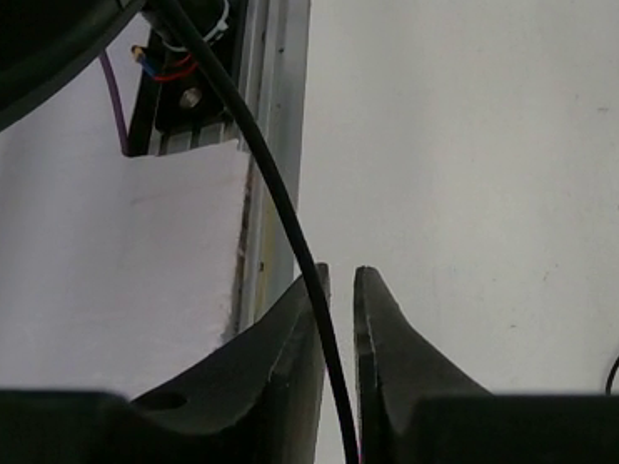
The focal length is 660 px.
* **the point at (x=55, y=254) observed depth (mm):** 532
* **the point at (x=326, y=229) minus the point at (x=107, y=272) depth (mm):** -69
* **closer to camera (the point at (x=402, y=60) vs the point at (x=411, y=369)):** point at (x=411, y=369)
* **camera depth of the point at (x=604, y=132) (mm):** 370
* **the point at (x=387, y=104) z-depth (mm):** 452
